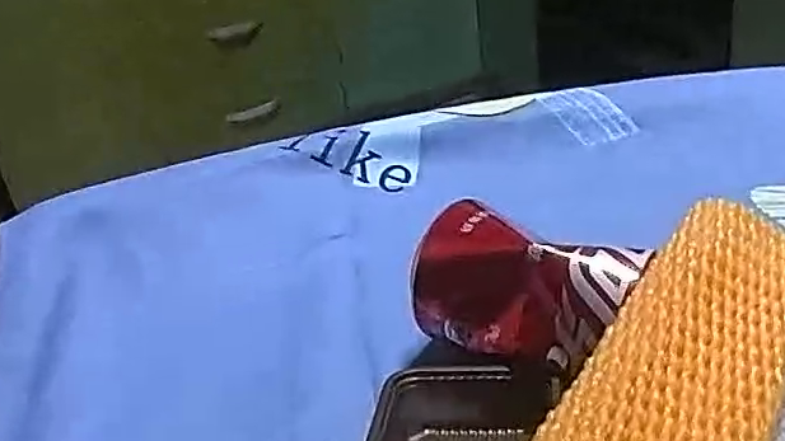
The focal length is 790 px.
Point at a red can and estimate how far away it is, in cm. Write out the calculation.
Pixel: (498, 286)
Edge pixels: (504, 356), (538, 240)
Size in pixels = sqrt((538 - 504)**2 + (356 - 240)**2) = 121 px
True size ~ 4.7 cm
Depth = focal length * true size / size in pixels = 790 * 4.7 / 121 = 30.7 cm
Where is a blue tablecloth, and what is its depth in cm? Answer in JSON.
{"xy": [157, 386], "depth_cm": 34.5}
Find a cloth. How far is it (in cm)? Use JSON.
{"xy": [210, 309], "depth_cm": 38.4}
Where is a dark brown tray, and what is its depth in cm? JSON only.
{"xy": [439, 439], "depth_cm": 31.2}
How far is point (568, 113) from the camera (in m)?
0.476
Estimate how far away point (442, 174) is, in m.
0.457
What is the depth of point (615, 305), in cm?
28.2
